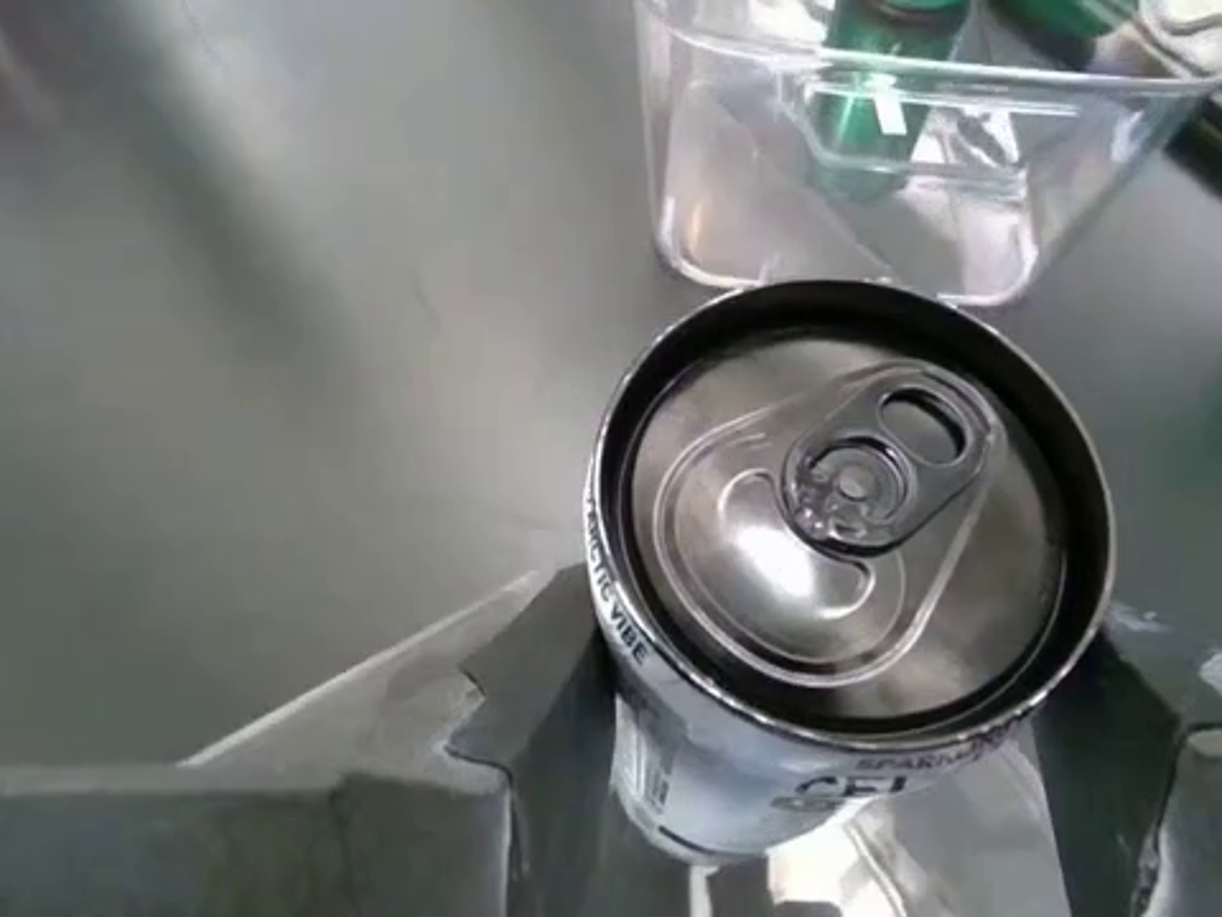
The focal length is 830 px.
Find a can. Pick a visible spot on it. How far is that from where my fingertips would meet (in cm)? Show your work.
Where the fingertips would meet: at (781, 606), depth ≈ 10.9 cm
Can: at (849, 500), depth ≈ 8.7 cm
Ahead = object depth − fingertip depth = 8.7 − 10.9 = -2.2 cm
Right of the fingertips ≈ 0.5 cm
Down from the fingertips ≈ -1.5 cm
Straight-line distance = √(ahead² + right² + down²) = √((-2.2)² + 0.5² + (-1.5)²) = 2.7 cm
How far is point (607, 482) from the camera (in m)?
0.09
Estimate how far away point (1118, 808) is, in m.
0.07
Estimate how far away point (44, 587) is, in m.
0.24
